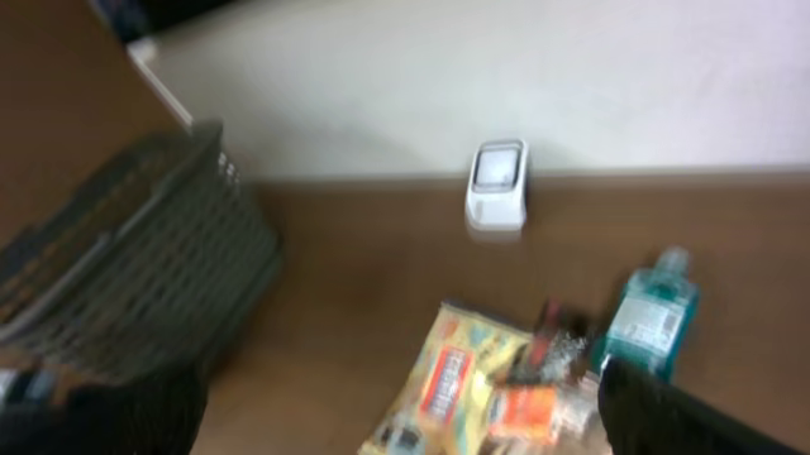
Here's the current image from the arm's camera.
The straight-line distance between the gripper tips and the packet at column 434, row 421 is 407mm.
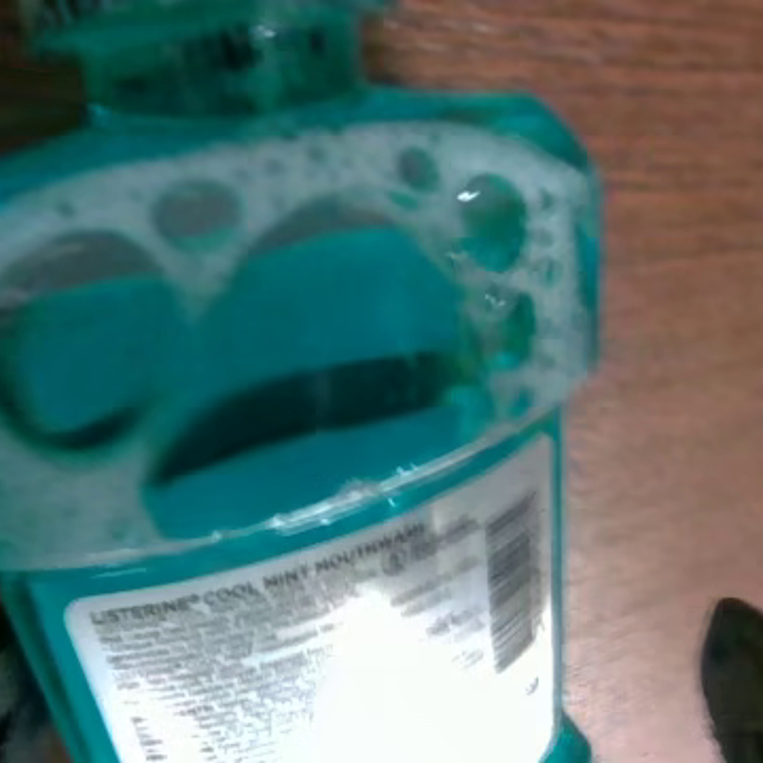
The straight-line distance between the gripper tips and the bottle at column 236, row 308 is 56mm.
